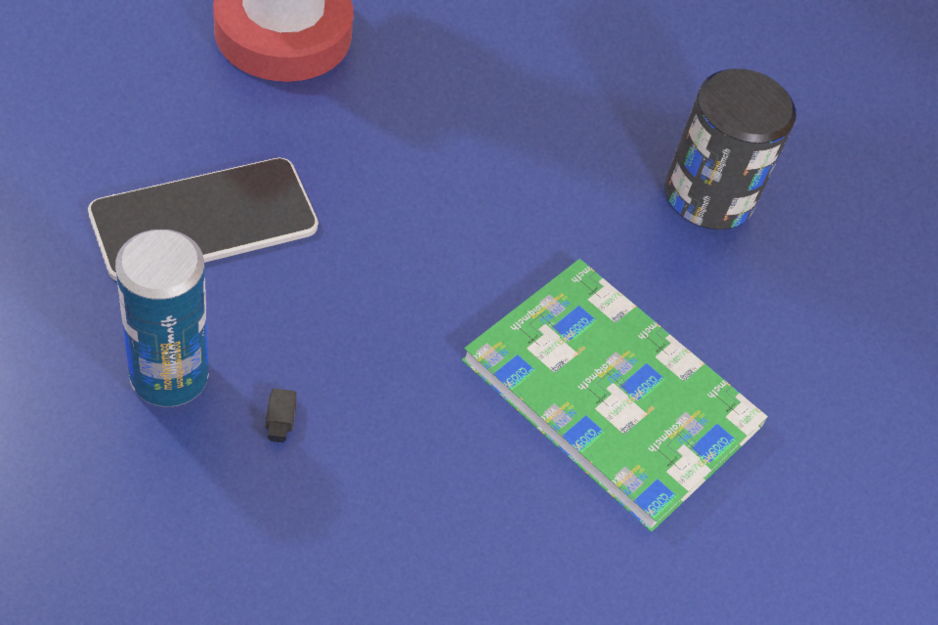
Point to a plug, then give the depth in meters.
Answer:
(280, 414), 0.941 meters

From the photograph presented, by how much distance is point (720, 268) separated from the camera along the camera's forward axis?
1081 millimetres

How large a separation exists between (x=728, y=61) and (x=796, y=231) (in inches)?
7.42

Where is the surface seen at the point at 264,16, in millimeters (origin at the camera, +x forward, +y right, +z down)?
(1106, -161, -234)

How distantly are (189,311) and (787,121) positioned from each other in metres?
0.457

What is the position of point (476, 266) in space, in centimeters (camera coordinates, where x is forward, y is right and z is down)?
(105.1, 0.5, -3.5)

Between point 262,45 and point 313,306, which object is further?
point 262,45

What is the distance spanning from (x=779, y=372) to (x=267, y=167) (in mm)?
414

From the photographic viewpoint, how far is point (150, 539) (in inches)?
35.13

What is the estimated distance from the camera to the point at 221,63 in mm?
1136

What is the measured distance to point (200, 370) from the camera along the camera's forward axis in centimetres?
93.3

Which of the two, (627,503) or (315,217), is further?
(315,217)

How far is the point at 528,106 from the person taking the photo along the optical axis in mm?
1153

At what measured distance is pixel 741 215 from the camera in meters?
1.090

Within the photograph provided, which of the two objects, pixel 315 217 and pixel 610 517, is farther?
pixel 315 217

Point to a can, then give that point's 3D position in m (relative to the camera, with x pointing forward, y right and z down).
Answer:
(164, 315), at (0.857, -0.186, 0.002)

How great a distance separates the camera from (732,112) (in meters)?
1.024

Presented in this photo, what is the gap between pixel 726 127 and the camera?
1.016m

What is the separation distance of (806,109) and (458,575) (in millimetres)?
535
